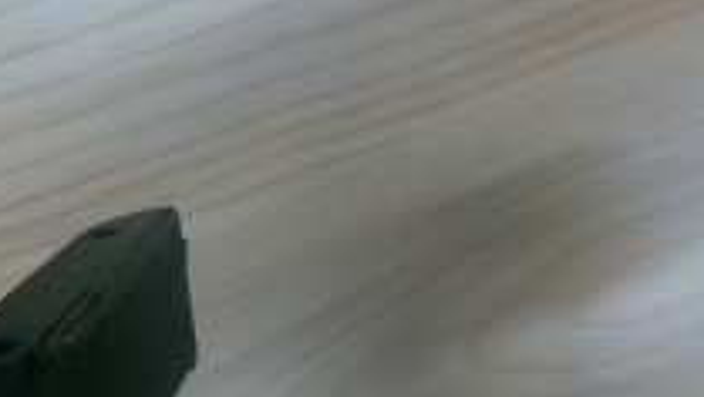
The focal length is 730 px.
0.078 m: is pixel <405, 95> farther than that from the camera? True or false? true
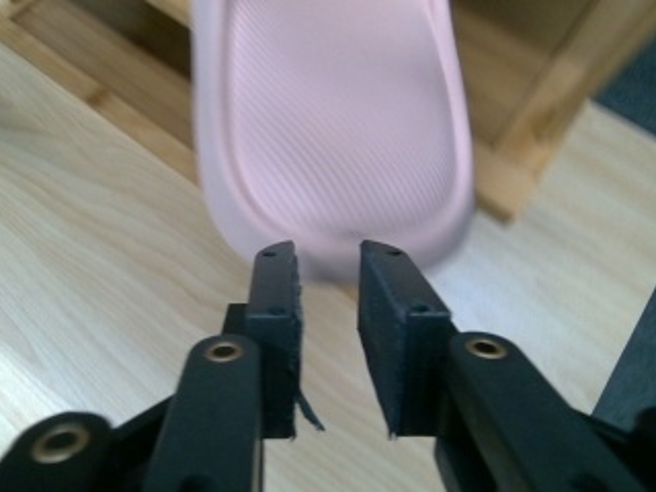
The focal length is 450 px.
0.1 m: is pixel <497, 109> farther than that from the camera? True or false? true
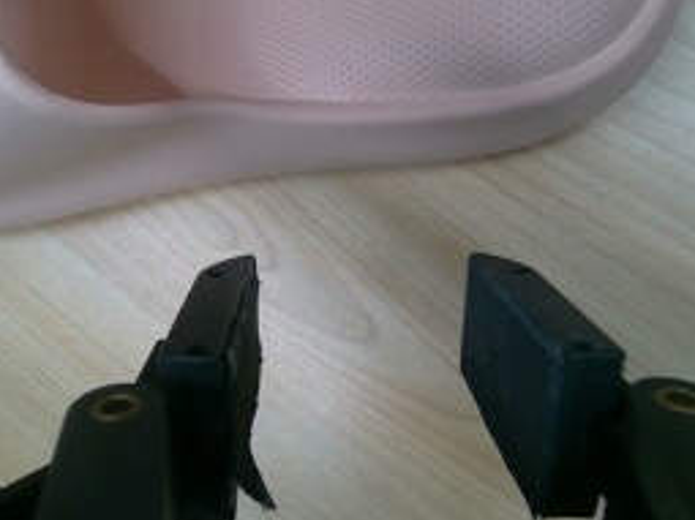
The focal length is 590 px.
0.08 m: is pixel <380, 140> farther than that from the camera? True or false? true
